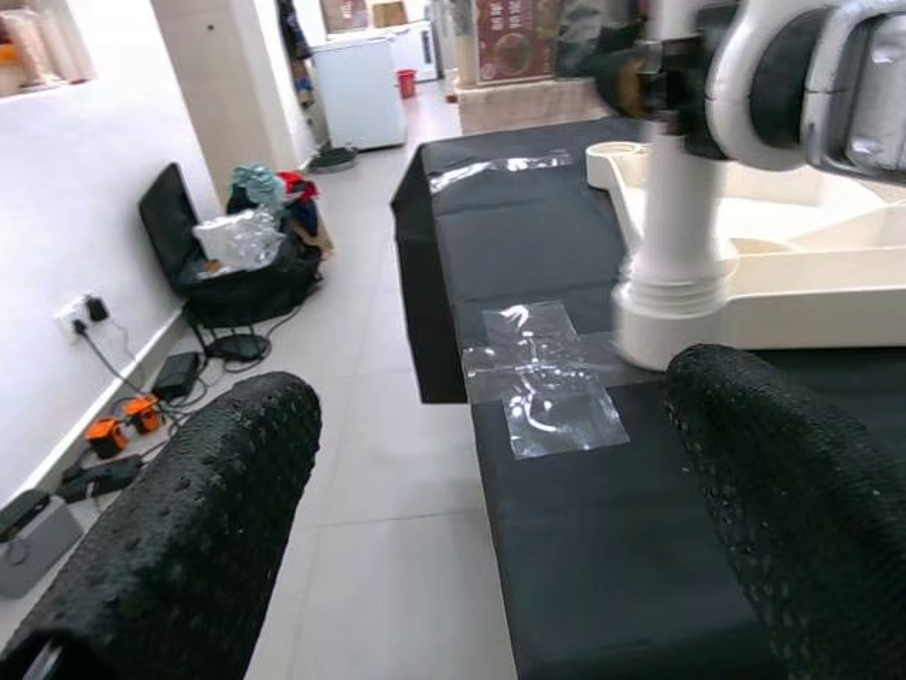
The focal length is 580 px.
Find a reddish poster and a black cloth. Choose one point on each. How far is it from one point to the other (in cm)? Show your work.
Reddish poster: at (517, 29), depth ≈ 132.5 cm
Black cloth: at (162, 595), depth ≈ 5.6 cm
Gap across the image ≈ 75.3 cm
Depth gap = 132.5 - 5.6 = 126.9 cm
Total distance = sqrt(gap across the image^2 + depth gap^2) = sqrt(75.3^2 + 126.9^2) = 147.6 cm
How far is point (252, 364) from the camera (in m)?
1.723
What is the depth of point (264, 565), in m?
0.074
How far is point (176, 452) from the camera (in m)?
0.070
